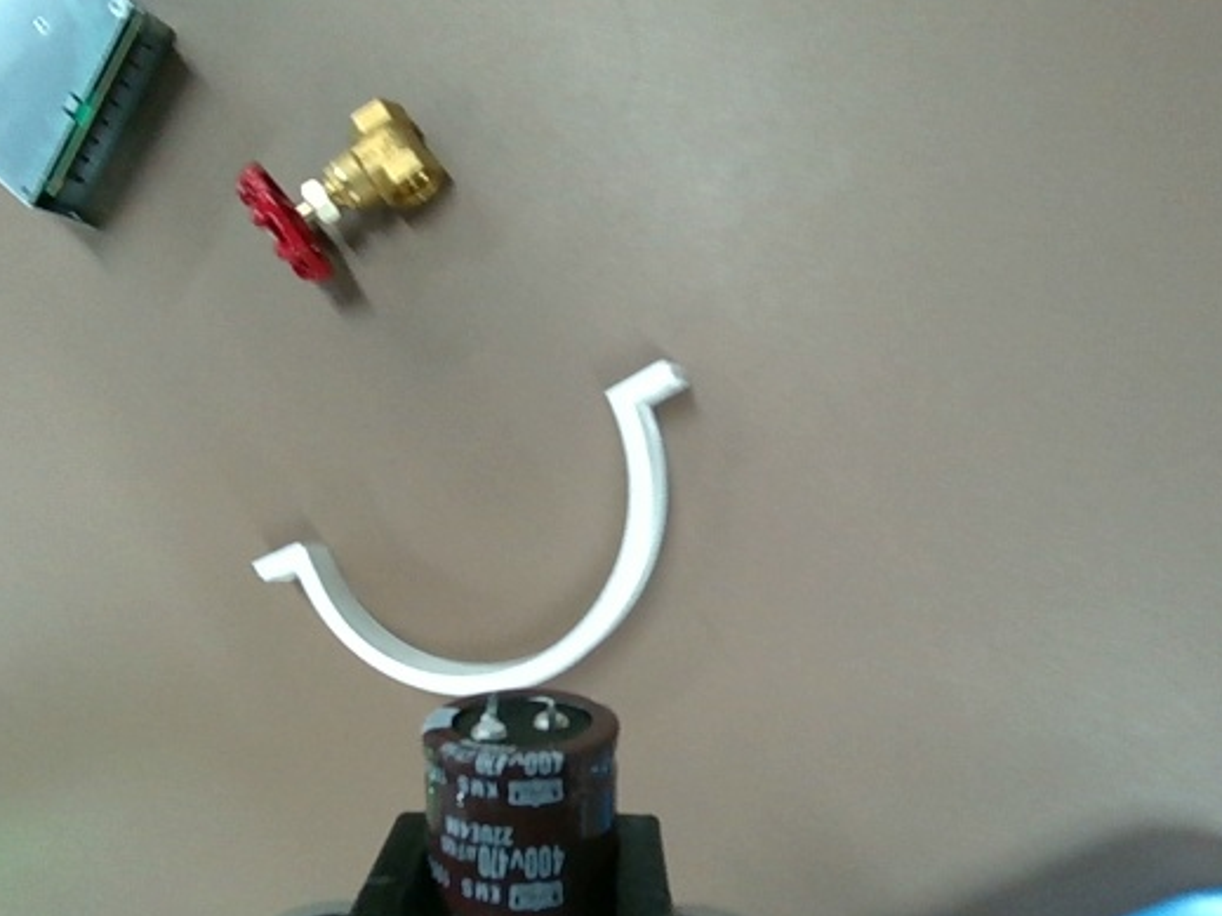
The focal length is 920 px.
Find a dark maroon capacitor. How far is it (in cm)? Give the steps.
Pixel: (521, 853)
Edge pixels: (429, 865), (615, 865)
Span in the image = 615 - 429 = 186 px
Physical span ≈ 2.9 cm
Depth = focal length · physical span / span in the image = 920 · 2.9 / 186 = 14.3 cm
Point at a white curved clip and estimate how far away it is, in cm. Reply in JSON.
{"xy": [594, 625], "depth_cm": 35.3}
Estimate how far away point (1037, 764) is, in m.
0.335
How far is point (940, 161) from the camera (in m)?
0.327
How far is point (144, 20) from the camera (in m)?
0.385
